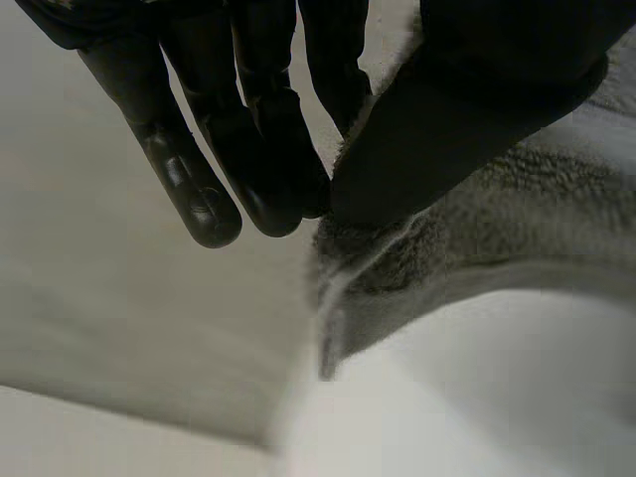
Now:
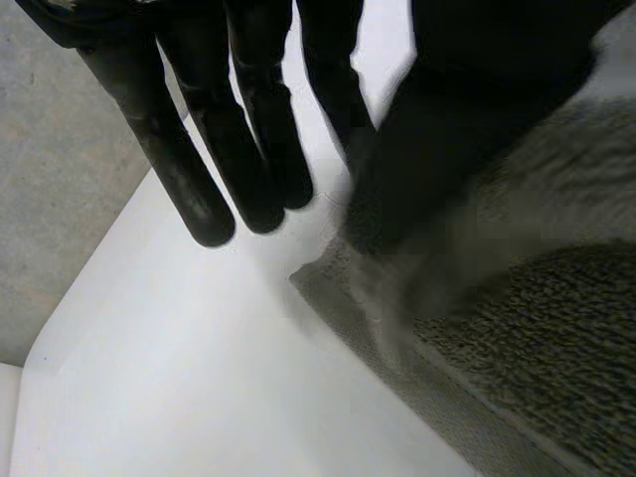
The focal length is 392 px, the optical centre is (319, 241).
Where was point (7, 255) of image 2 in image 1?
[233, 348]
